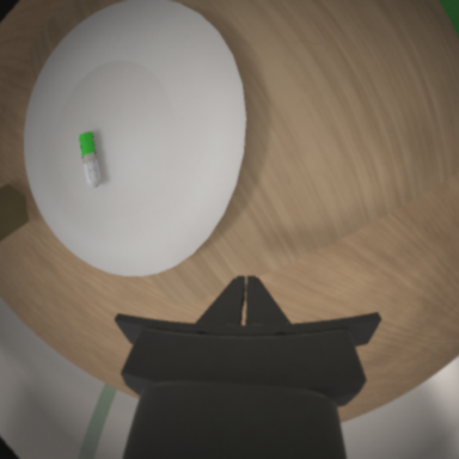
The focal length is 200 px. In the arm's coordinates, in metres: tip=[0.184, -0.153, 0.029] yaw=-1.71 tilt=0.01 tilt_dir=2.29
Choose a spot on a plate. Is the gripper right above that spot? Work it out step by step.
Plate: pixel (141, 135)
Where the gripper would land: (249, 239)
Error right in the image ≈ -0.082 m
Error up in the image ≈ 0.098 m
Image right, in the arm's axes = (cos(yaw), sin(yaw)) = (cos(-1.71), sin(-1.71)) = (-0.139, -0.990)
Image up, in the arm's axes = (-sin(yaw), cos(yaw)) = (0.990, -0.139)
Move = error right · image right + error up · image up = -0.082 · (-0.139, -0.990) + 0.098 · (0.990, -0.139) = (0.108, 0.068) m
Target = tip + move = (0.184, -0.153) + (0.108, 0.068) = (0.292, -0.085) m
Length of the move = √(0.108² + 0.068²) = 0.128 m
Lined up (within 0.02 m)? 0.128 ≥ 0.02, so no
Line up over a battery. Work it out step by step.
Battery: pixel (90, 159)
Where the gripper would land: (249, 239)
Error right in the image ≈ -0.134 m
Error up in the image ≈ 0.089 m
Image right, in the arm's axes = (cos(yaw), sin(yaw)) = (cos(-1.71), sin(-1.71)) = (-0.139, -0.990)
Image up, in the arm's axes = (-sin(yaw), cos(yaw)) = (0.990, -0.139)
Move = error right · image right + error up · image up = -0.134 · (-0.139, -0.990) + 0.089 · (0.990, -0.139) = (0.107, 0.120) m
Target = tip + move = (0.184, -0.153) + (0.107, 0.120) = (0.291, -0.033) m
Length of the move = √(0.107² + 0.120²) = 0.161 m
Lined up before moving (within 0.02 m)? 0.161 ≥ 0.02, so no
